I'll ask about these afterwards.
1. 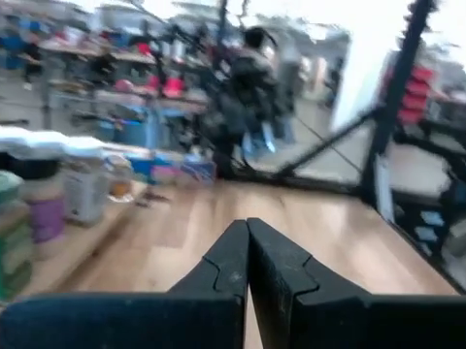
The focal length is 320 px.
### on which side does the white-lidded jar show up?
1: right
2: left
2

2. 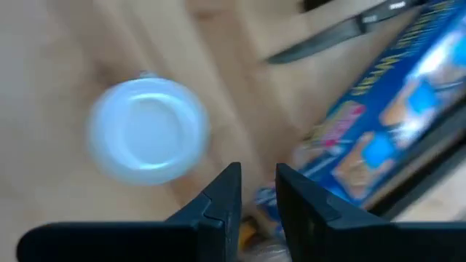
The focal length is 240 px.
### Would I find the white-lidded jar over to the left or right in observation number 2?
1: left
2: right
1

